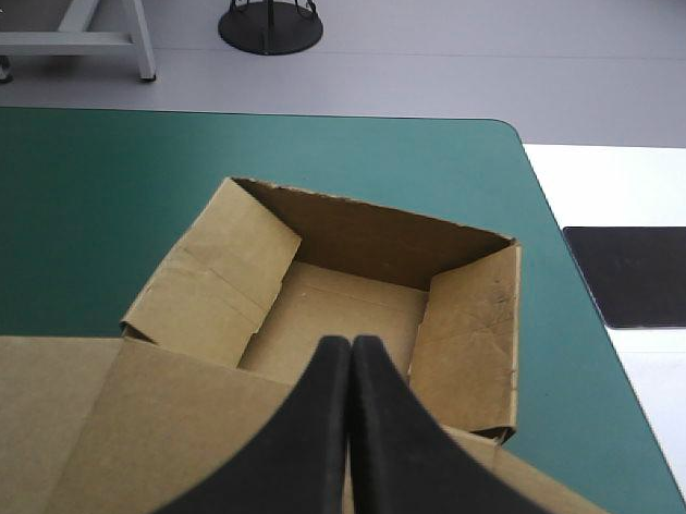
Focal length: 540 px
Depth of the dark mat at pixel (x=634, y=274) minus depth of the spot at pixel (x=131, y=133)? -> Approx. 12.4 cm.
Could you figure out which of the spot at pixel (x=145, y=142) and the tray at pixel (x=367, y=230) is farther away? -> The spot at pixel (x=145, y=142).
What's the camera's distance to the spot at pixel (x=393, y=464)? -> Approx. 7.3 cm.
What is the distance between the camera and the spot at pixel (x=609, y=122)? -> Approx. 211.5 cm.
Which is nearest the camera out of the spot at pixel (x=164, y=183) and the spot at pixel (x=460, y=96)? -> The spot at pixel (x=164, y=183).
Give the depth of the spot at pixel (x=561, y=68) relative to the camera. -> Approx. 235.9 cm.
